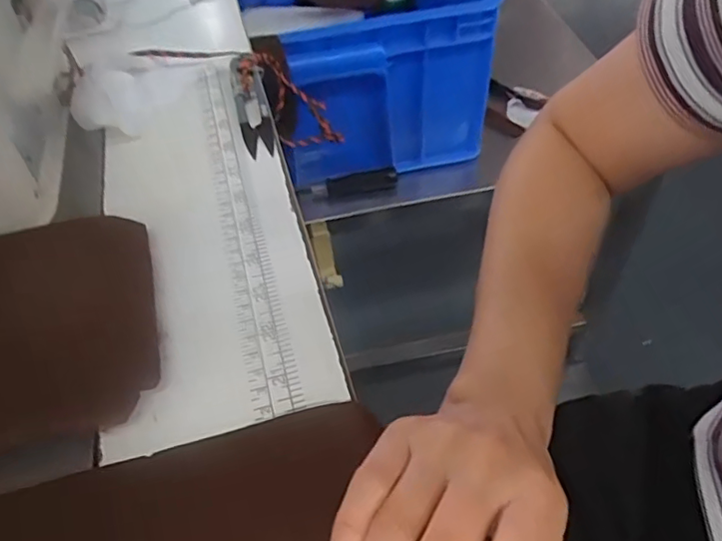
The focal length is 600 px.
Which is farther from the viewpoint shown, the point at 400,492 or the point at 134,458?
the point at 134,458

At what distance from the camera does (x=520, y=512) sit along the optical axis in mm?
203

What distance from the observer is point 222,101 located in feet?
1.359

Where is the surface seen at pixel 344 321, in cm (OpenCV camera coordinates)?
(-3.3, 10.0, 115.7)

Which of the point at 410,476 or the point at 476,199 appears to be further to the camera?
the point at 476,199

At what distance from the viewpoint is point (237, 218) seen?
1.116 feet

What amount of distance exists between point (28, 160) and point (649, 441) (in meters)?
0.418

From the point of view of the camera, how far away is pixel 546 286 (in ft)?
1.103

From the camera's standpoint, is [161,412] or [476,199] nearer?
[161,412]

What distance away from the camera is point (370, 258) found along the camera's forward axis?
43.50 inches

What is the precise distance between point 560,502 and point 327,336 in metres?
0.124

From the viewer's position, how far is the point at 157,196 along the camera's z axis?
35.2cm

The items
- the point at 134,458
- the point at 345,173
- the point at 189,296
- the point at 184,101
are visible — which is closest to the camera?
the point at 134,458

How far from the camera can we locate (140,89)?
16.03 inches

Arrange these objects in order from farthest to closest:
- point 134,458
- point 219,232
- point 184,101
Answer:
point 184,101
point 219,232
point 134,458

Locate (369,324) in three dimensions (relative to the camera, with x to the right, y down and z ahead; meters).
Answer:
(0.017, 0.108, 1.186)

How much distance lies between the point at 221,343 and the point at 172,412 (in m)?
0.041

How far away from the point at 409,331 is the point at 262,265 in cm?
93.8

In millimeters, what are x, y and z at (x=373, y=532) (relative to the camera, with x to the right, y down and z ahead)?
(4, 90, 205)

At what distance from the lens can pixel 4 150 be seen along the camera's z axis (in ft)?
1.074

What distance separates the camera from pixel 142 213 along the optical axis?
341mm

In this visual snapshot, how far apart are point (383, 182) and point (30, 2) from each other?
17.19 inches

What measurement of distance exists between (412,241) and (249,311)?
2.782 feet
